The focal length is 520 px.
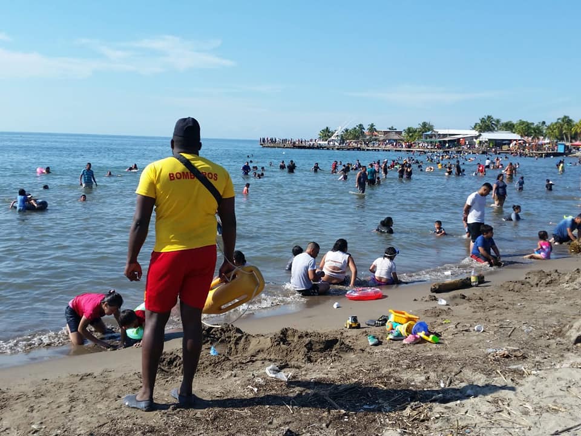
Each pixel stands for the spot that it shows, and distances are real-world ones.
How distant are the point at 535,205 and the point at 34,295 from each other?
20416 millimetres

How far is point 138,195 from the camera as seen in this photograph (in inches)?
128

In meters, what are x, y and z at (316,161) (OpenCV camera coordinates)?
(3.29, -7.07, 64.44)

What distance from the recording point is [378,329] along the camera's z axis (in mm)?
5762

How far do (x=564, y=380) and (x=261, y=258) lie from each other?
7.75m

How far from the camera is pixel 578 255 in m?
11.8

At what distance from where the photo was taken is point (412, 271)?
10.4 meters

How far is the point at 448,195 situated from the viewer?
26734mm

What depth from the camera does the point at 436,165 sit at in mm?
55438

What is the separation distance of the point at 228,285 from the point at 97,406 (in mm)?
1234

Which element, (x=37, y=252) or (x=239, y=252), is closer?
(x=239, y=252)

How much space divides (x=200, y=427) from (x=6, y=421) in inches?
55.5

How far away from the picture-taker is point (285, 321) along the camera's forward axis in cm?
696

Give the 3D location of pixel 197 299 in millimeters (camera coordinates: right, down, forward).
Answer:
(-612, 537, 3402)

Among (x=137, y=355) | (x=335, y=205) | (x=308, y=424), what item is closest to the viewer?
(x=308, y=424)

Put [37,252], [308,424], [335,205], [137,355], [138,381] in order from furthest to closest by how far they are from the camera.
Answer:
[335,205]
[37,252]
[137,355]
[138,381]
[308,424]

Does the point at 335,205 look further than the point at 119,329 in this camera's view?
Yes

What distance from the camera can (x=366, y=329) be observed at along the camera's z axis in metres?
5.89

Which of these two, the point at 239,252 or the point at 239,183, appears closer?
the point at 239,252

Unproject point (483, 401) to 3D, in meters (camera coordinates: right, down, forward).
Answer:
(1.32, 1.26, 3.54)

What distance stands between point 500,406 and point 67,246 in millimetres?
10538

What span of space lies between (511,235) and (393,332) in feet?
35.8

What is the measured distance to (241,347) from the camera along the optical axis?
15.8 feet
